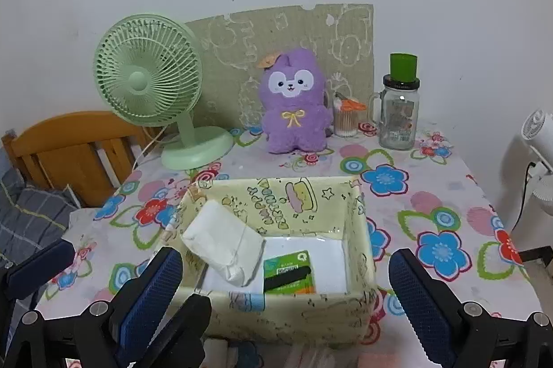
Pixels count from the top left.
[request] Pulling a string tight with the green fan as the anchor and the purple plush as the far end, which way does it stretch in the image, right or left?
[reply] Right.
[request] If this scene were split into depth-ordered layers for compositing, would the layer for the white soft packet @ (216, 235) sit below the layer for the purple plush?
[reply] No.
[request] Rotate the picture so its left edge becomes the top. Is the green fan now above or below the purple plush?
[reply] Above.
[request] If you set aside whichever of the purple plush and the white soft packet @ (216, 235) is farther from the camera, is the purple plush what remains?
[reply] No.
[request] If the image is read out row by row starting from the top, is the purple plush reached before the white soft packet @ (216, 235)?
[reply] Yes.
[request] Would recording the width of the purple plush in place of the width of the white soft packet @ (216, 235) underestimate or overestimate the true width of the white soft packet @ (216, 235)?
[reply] Overestimate.
